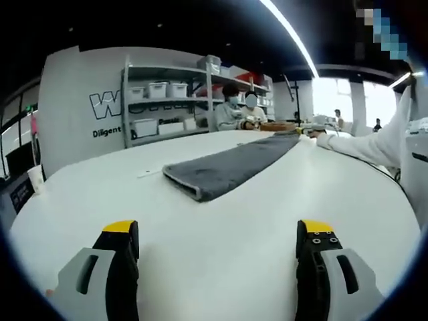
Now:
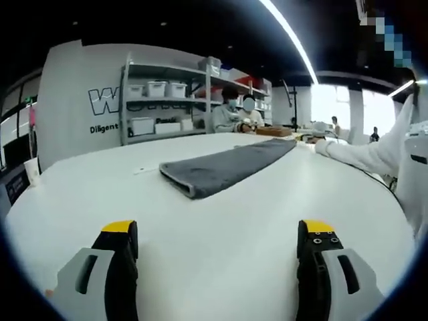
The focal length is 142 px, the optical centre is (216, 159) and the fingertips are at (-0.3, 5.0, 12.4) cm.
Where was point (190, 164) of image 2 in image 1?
[194, 165]
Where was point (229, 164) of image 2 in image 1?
[233, 163]
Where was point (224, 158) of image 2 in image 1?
[227, 156]
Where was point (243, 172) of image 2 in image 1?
[249, 171]
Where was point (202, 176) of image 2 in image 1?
[208, 177]
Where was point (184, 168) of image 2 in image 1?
[187, 170]
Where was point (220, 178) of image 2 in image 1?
[226, 179]
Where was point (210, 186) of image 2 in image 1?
[217, 187]
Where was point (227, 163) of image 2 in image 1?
[231, 162]
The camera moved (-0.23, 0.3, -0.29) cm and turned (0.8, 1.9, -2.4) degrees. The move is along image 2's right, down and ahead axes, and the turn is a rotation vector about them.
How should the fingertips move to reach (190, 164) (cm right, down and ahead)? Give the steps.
Match in image 1: (194, 165)
Lens distortion: small
Without the rotation = (194, 165) rotated by (-0.8, -1.9, 2.4) degrees = (189, 166)
Shift in y = 166 − 164 = 2 px, too small to triangulate
Depth by eye ≈ 33.0 cm
Right of the camera ≈ -6.1 cm
Down from the camera ≈ 1.0 cm
From the fingertips = (right, down, depth) − fingertips = (-6.1, 1.0, 33.0) − (-0.3, 5.0, 12.4) = (-5.8, -4.0, 20.6) cm
Between the fingers? no
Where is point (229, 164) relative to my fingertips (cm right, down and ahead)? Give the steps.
Match in image 1: (233, 163)
Lens distortion: small
Without the rotation = (233, 163) rotated by (-0.8, -1.9, 2.4) degrees = (228, 166)
Shift in y = 166 − 164 = 2 px, too small to triangulate
Depth by eye ≈ 34.3 cm
Right of the camera ≈ 3.2 cm
Down from the camera ≈ 1.0 cm
From the fingertips = (right, down, depth) − fingertips = (3.2, 1.0, 34.3) − (-0.3, 5.0, 12.4) = (3.5, -4.0, 21.9) cm
Between the fingers? no
